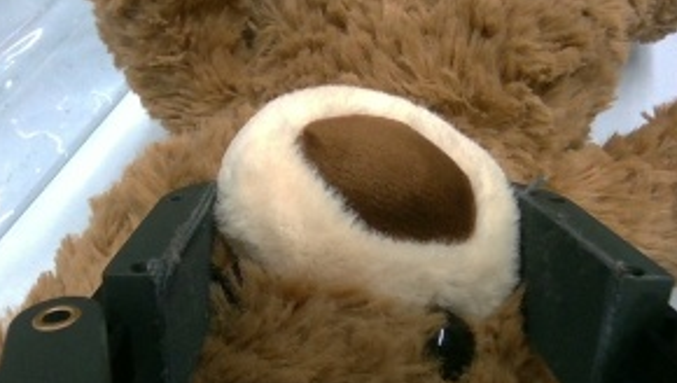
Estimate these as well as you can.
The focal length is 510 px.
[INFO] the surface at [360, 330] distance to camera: 9.0 cm
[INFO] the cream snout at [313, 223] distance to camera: 9.3 cm
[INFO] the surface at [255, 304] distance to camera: 9.2 cm
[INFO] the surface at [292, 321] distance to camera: 9.0 cm
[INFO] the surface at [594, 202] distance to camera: 13.1 cm
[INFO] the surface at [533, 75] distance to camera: 15.1 cm
